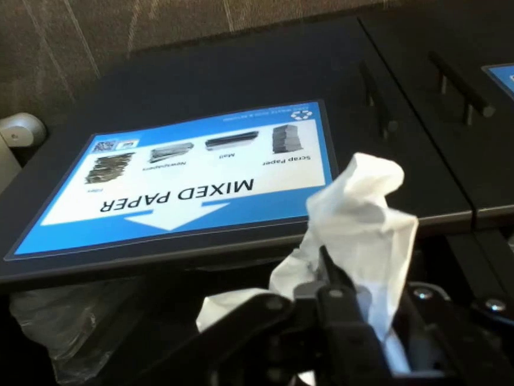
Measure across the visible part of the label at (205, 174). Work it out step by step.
Actual span ≈ 27.4 cm
Opposite edges: (53, 196), (328, 157)
Span in the image = √((328 - 53)² + (196 - 157)²) = 278 px
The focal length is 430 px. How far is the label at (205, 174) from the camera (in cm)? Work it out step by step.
Depth = focal length × actual span / span in the image = 430 × 27.4 / 278 = 42.4 cm
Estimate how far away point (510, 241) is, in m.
0.34
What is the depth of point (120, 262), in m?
0.34
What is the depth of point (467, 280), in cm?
29.4
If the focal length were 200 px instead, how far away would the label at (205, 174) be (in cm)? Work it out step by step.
Depth = focal length × actual span / span in the image = 200 × 27.4 / 278 = 19.7 cm
